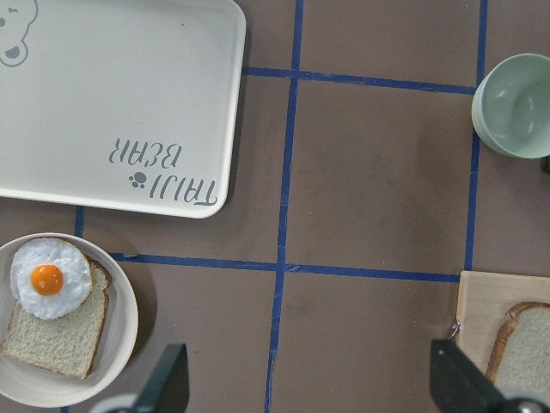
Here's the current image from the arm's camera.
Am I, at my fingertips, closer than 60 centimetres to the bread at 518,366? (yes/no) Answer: yes
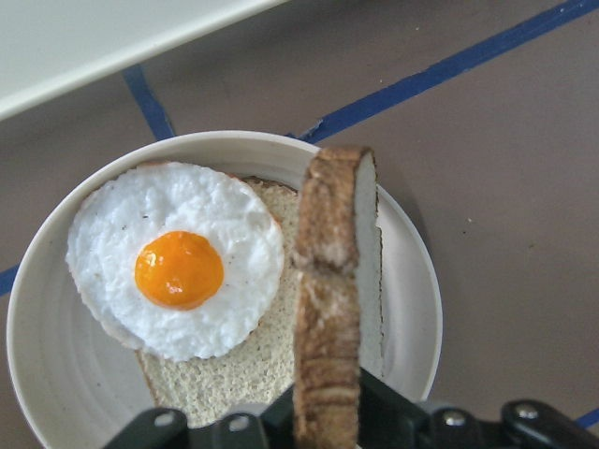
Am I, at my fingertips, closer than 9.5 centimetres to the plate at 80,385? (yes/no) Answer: no
